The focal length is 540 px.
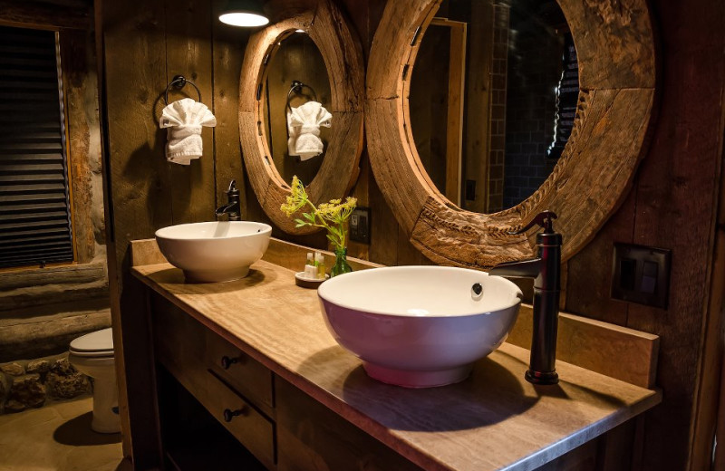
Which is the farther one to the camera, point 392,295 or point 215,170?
point 215,170

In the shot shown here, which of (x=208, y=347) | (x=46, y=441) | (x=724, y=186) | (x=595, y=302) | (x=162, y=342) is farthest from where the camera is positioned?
(x=46, y=441)

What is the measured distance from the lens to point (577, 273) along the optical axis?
1.19m

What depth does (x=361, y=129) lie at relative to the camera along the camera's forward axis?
1801 mm

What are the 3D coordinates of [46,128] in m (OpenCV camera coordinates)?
(-1.92, -0.65, 3.29)

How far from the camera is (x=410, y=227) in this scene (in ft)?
5.26

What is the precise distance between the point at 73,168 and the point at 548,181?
3086 millimetres

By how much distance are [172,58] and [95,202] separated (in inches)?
59.0

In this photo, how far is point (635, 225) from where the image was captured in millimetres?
1079

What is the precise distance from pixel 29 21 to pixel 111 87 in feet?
4.36

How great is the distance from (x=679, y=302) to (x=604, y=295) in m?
0.15

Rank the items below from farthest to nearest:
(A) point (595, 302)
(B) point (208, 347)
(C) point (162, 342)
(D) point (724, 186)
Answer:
(C) point (162, 342), (B) point (208, 347), (A) point (595, 302), (D) point (724, 186)

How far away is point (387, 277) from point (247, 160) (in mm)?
1375

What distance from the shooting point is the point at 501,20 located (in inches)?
51.9

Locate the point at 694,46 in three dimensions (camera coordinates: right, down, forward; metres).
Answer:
(0.59, -0.34, 0.97)

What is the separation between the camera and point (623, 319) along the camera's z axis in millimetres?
1111

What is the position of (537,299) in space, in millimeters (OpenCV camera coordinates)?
(343, 125, 1058)

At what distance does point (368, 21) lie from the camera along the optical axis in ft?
5.75

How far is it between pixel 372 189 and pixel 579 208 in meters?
0.79

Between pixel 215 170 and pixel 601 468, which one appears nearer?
pixel 601 468

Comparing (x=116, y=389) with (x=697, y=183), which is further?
(x=116, y=389)

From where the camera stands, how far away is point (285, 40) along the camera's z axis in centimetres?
226

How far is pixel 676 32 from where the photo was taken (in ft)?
3.24
